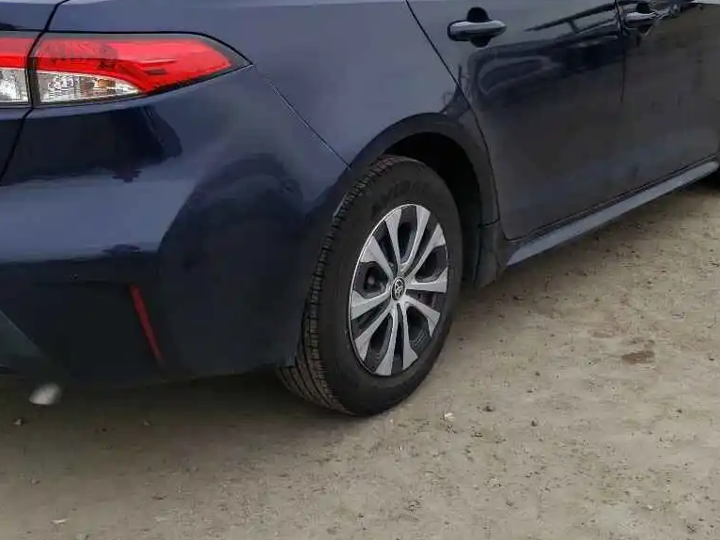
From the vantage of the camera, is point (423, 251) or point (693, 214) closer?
point (423, 251)

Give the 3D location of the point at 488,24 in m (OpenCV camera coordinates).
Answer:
(0.37, -0.71, 3.35)

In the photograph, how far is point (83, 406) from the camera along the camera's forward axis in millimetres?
3421

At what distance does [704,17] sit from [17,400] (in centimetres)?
291

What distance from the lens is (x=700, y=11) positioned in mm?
4465

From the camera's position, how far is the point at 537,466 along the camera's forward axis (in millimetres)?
3166

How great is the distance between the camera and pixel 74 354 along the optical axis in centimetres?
263

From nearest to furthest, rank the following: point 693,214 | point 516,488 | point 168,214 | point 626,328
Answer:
point 168,214 < point 516,488 < point 626,328 < point 693,214

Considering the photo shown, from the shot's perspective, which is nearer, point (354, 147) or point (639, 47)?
point (354, 147)

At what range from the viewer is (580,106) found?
3.80m

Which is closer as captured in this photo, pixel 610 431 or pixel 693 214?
pixel 610 431

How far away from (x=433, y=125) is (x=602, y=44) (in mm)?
977

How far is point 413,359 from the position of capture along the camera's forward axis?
3416mm

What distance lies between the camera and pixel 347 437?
3288mm

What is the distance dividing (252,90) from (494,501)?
3.93 feet

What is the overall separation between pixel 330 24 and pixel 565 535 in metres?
1.37

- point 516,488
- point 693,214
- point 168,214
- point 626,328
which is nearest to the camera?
point 168,214

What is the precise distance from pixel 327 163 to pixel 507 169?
87cm

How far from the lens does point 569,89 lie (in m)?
3.72

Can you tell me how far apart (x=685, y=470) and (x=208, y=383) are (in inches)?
54.8

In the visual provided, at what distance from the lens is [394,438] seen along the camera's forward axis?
129 inches

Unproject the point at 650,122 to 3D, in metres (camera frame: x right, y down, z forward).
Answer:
(1.06, -0.54, 4.26)

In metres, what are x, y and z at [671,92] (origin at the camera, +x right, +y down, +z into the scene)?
(1.16, -0.66, 4.35)
